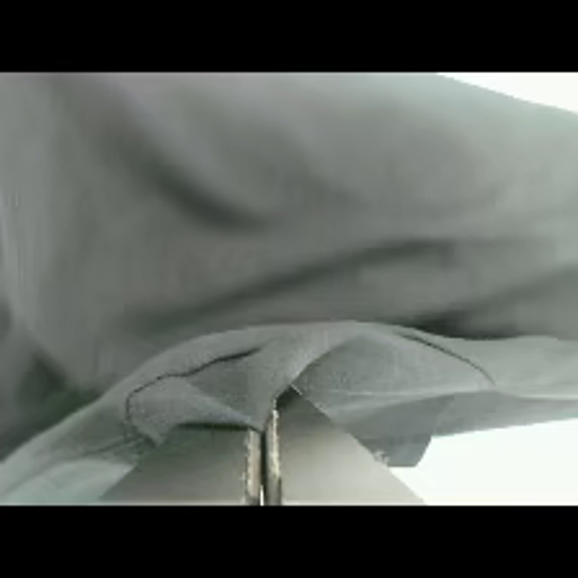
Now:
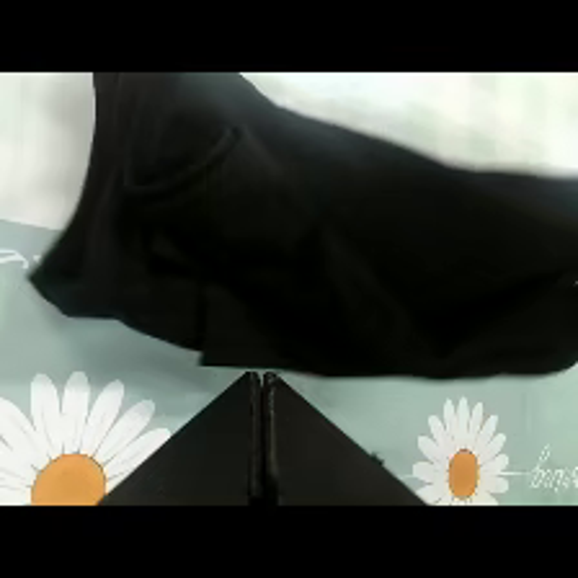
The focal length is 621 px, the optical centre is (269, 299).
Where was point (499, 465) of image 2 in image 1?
out of view
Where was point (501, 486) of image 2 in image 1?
out of view
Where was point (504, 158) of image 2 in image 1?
out of view
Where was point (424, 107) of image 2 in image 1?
out of view
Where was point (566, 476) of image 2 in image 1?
out of view
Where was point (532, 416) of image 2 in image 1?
out of view
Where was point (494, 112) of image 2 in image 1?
out of view
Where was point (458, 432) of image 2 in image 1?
out of view
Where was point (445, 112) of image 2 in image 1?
out of view
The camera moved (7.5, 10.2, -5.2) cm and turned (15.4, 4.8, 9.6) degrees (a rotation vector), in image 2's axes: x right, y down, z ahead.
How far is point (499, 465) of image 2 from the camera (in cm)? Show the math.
Same point in image 1: out of view, so can't triangulate
Depth ~ 51.0 cm
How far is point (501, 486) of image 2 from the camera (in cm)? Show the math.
Same point in image 1: out of view, so can't triangulate
Depth ~ 50.9 cm
